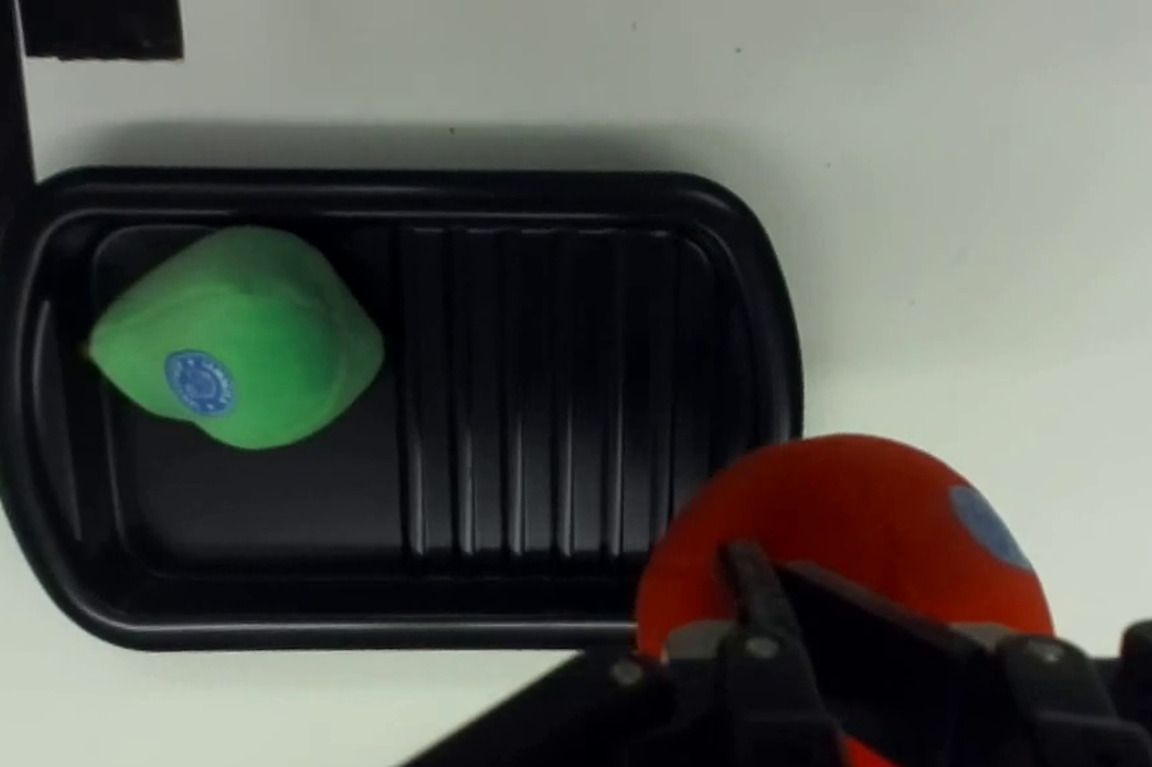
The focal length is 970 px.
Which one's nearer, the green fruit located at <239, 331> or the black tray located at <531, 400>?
green fruit

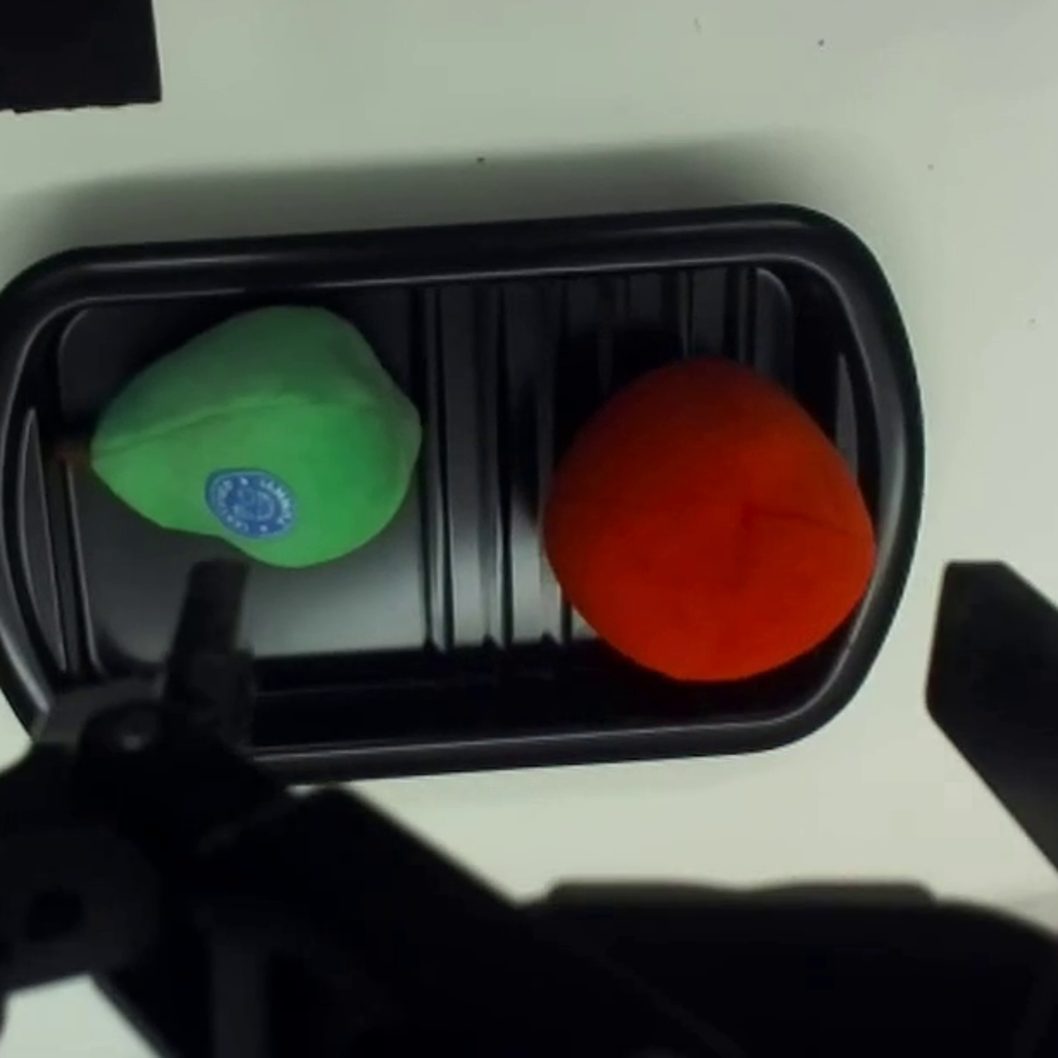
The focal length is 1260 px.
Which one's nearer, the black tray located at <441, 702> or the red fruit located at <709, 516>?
red fruit

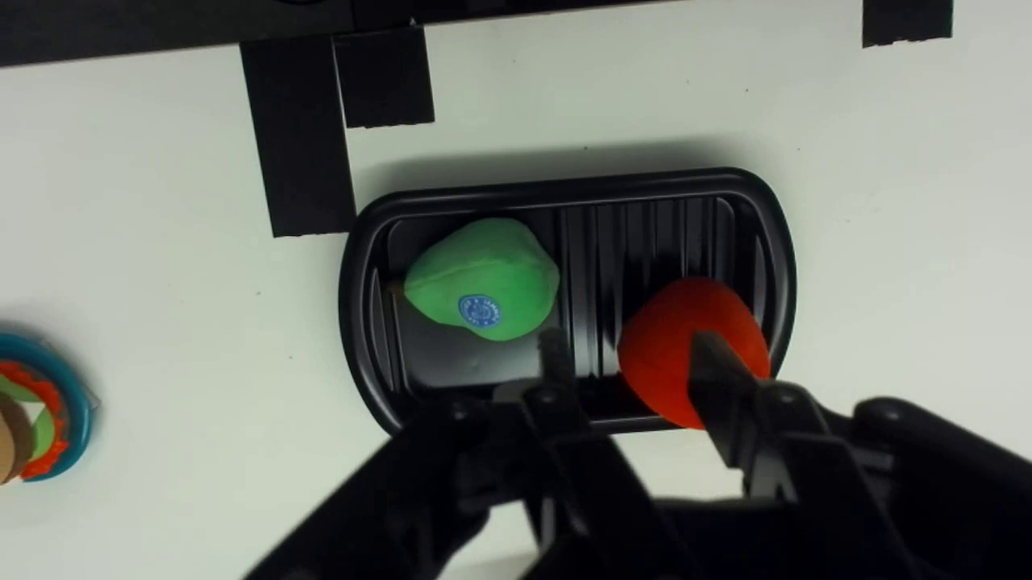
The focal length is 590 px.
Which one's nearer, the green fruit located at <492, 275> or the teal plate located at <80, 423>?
green fruit

